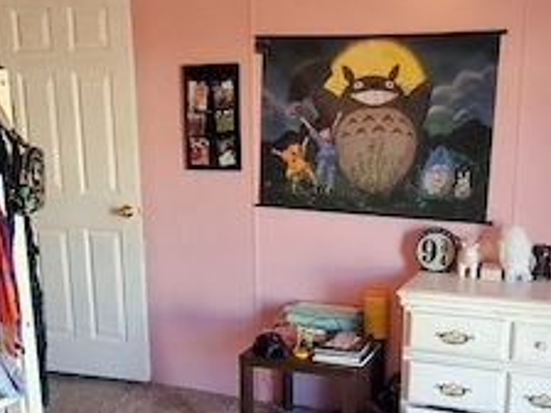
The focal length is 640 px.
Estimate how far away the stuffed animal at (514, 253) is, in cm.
280.3
